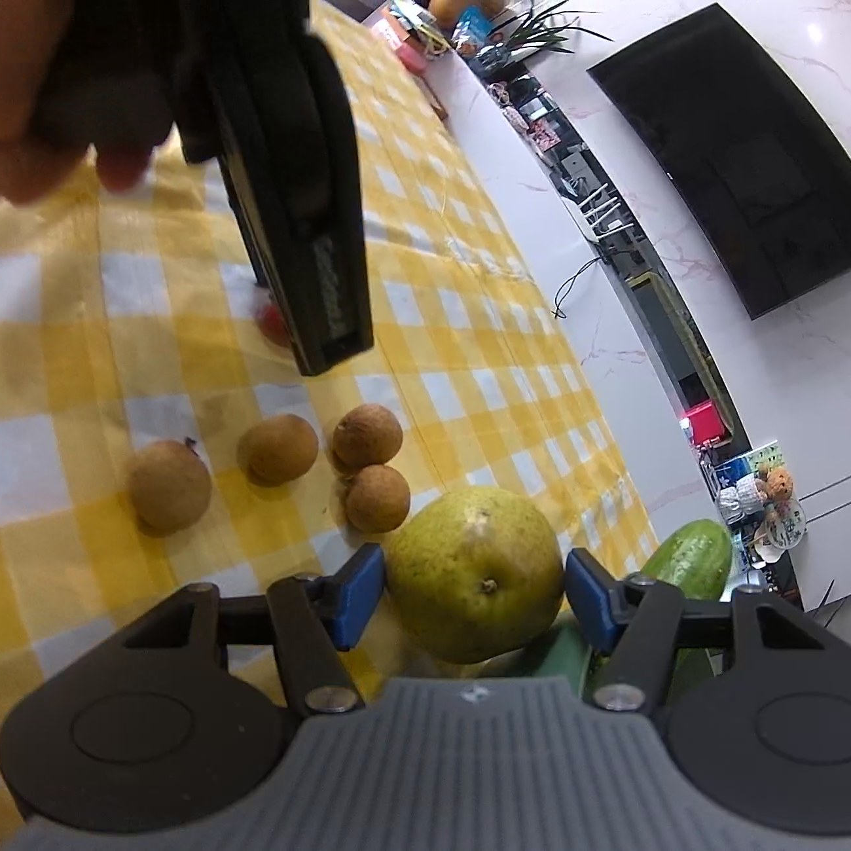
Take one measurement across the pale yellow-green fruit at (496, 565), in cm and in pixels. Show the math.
Real size ~ 5.0 cm
Opposite edges: (393, 602), (557, 544)
Size in the image = sqrt((557 - 393)**2 + (602 - 544)**2) = 174 px
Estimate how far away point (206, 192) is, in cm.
18.6
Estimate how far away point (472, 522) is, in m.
0.131
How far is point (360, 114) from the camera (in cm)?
35.7
